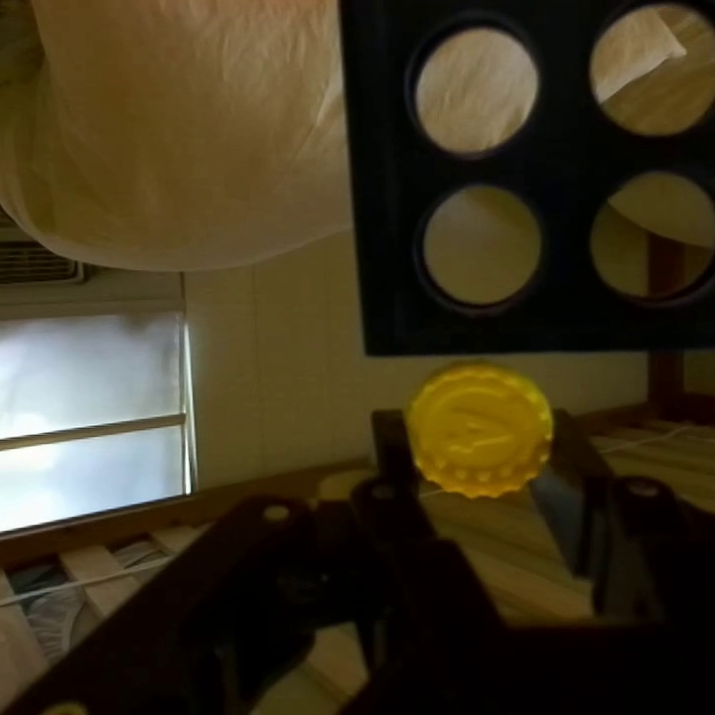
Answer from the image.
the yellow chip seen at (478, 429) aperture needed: 3.1 cm
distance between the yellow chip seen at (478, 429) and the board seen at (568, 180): 5.4 cm
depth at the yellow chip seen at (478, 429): 15.7 cm
